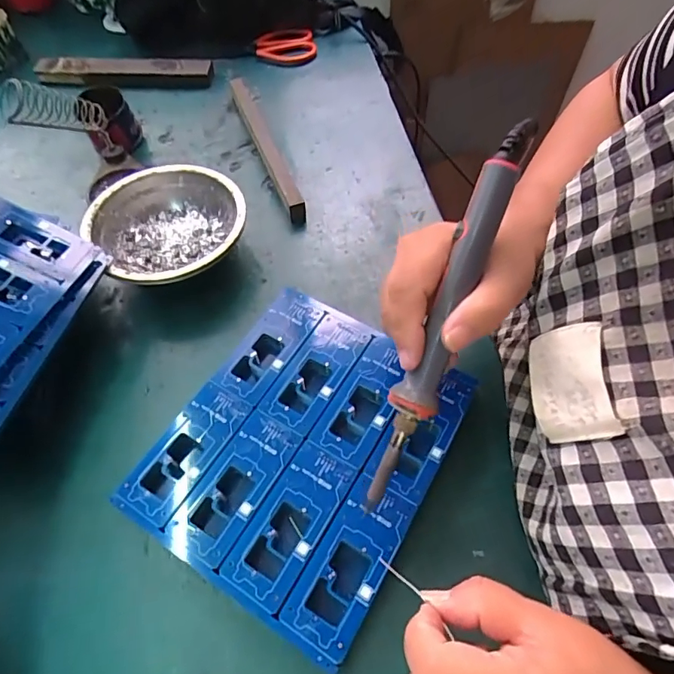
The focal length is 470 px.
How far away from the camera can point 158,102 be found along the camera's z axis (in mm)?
515

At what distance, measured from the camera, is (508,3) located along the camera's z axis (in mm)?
701

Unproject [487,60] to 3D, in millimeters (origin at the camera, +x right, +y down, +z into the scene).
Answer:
(247, -455, 762)

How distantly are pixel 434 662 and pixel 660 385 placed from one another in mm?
153

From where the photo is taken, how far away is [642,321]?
0.738 ft

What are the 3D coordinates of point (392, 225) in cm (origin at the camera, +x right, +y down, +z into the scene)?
(5.1, -10.2, 42.7)

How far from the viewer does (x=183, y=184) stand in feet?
1.362

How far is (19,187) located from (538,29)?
0.778 metres

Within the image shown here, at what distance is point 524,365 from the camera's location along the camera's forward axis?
0.327 m

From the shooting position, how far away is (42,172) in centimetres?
46.7

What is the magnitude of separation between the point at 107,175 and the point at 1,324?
226 mm

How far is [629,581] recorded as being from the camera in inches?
8.03

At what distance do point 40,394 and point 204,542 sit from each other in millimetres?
172

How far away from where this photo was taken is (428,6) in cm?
69.5

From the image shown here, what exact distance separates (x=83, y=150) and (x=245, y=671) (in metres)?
0.487

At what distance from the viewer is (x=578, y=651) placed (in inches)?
7.88

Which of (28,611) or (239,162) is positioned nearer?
(28,611)

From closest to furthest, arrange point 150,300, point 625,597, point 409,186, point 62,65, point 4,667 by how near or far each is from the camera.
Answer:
point 625,597
point 4,667
point 150,300
point 409,186
point 62,65

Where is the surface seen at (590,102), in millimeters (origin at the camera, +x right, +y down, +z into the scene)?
(189, -176, 348)

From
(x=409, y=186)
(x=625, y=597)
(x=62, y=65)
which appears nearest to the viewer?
(x=625, y=597)

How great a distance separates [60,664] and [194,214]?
0.329 metres

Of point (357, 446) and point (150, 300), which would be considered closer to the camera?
point (357, 446)

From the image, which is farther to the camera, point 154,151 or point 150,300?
point 154,151
